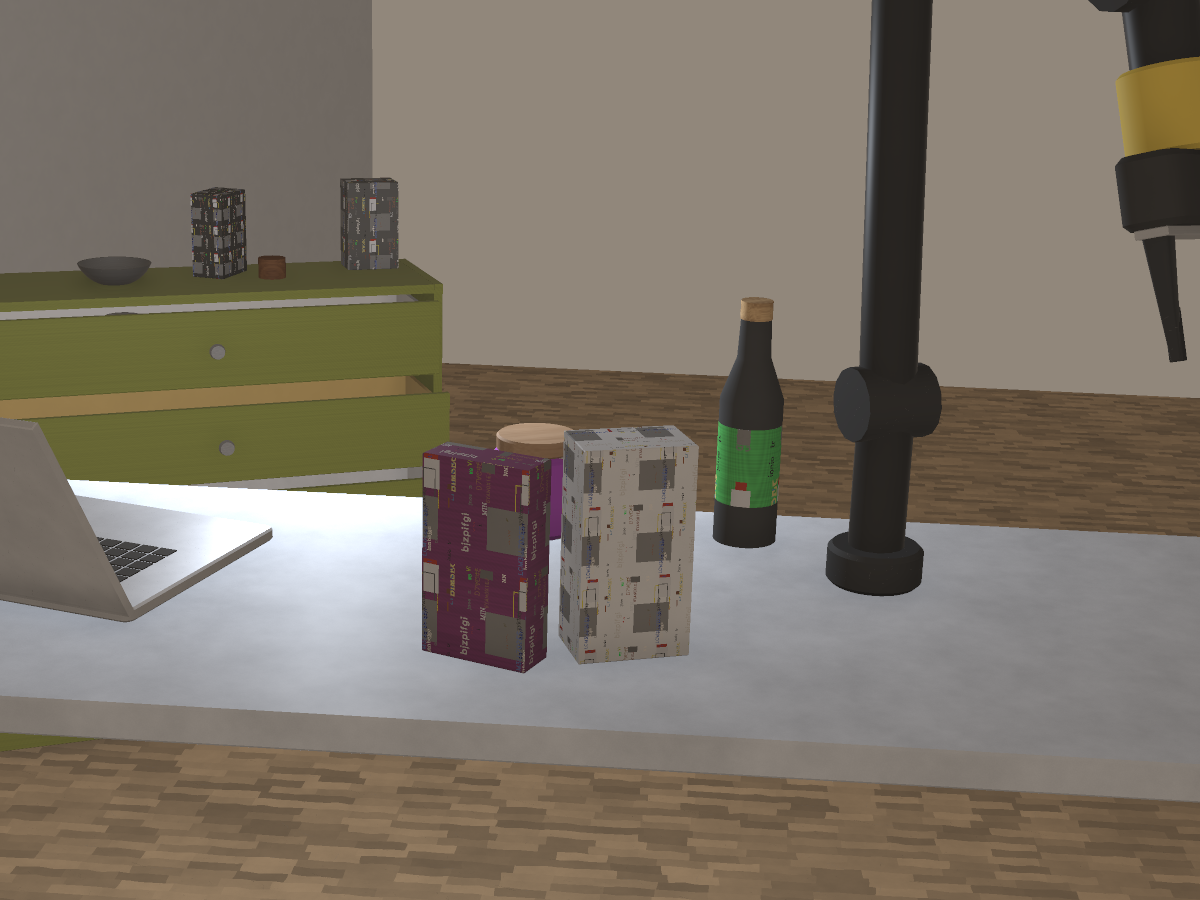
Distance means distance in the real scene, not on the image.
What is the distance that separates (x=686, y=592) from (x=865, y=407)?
246mm

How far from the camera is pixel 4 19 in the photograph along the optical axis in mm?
4863

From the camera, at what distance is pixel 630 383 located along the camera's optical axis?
5.972 m

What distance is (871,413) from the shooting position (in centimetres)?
155.5

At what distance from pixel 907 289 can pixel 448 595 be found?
0.471 metres

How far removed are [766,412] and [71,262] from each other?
3970 millimetres

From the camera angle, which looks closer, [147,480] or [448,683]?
[448,683]

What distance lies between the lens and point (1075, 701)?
1400 mm

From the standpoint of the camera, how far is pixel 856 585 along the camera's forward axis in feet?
5.263

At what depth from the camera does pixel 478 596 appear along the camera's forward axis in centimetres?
141.8

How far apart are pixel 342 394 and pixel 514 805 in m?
0.896

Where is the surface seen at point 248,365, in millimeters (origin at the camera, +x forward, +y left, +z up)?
(3246, 624, 150)

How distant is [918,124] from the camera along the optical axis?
1526 millimetres

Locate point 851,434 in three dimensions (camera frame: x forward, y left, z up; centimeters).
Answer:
(158.8, -21.9, 1.3)

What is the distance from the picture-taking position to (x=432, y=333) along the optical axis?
335.4 centimetres

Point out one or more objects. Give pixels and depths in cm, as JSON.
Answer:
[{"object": "bottle", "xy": [749, 436], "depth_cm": 168.7}]

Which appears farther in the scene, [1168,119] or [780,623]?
[780,623]

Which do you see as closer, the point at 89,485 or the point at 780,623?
the point at 780,623
